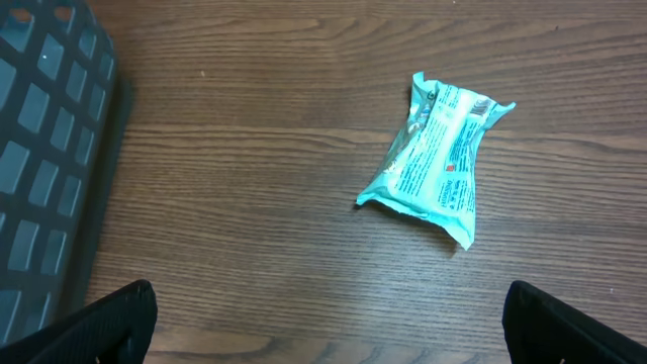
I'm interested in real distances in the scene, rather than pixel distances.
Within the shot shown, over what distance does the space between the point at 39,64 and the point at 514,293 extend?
0.829ft

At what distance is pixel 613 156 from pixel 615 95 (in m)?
0.057

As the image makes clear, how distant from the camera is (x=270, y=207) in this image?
0.252 meters

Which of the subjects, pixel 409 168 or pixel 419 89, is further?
pixel 419 89

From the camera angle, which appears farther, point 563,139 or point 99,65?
point 563,139

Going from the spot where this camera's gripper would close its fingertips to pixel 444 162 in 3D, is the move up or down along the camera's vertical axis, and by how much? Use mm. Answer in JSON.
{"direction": "up", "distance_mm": 48}

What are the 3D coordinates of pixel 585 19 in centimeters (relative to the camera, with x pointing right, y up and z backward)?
(23.8, 15.0, -29.7)

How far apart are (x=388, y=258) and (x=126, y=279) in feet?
0.631

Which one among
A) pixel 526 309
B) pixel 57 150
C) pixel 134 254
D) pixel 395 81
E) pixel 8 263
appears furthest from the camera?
pixel 395 81

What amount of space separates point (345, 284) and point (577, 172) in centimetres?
19.5

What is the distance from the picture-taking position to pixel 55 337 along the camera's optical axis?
62 millimetres

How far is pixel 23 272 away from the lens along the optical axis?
176 mm

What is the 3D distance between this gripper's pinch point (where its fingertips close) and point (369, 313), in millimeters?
140

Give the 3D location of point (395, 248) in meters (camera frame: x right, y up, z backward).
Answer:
(0.050, -0.046, -0.235)

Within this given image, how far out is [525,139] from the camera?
0.258m

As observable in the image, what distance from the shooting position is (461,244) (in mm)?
214

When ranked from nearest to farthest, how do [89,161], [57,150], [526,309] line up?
[526,309] → [57,150] → [89,161]

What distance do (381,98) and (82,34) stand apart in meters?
0.222

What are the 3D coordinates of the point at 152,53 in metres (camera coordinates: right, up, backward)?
(-0.168, 0.127, -0.317)

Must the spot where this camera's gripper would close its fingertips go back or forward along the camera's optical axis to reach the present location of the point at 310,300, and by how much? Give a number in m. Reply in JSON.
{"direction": "forward", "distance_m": 0.131}

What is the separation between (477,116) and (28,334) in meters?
0.310

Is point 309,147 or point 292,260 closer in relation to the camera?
point 292,260

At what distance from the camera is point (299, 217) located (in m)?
0.248

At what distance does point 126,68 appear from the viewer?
31.2 centimetres

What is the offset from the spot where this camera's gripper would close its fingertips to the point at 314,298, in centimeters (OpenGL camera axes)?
(-0.6, -4.6, -13.1)

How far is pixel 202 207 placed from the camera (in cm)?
25.6

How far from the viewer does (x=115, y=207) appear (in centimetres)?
26.1
